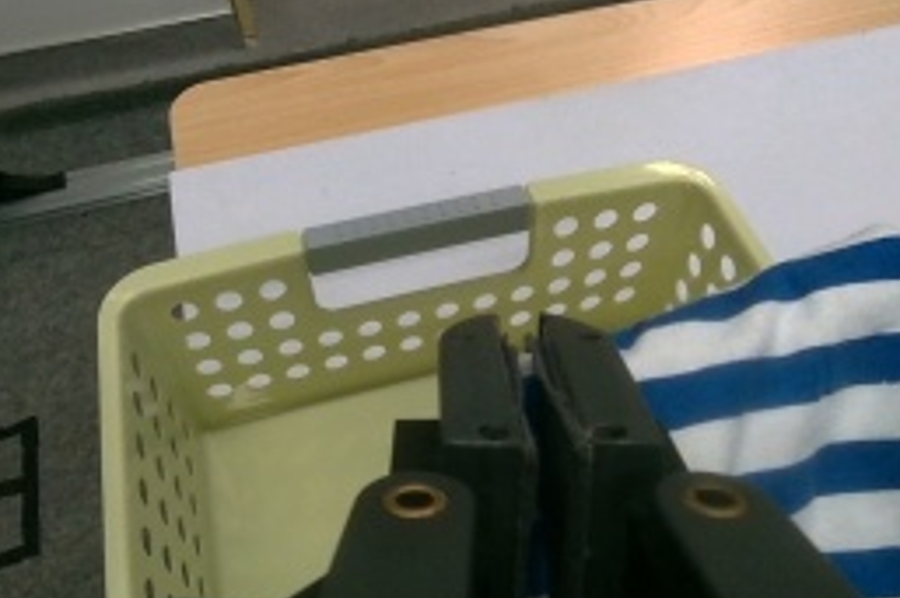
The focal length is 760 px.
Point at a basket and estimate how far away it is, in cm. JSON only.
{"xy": [264, 382], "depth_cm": 29.2}
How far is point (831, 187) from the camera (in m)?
0.375
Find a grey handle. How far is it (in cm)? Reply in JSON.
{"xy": [365, 239], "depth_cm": 25.3}
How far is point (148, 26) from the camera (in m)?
1.350
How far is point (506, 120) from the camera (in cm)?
40.5
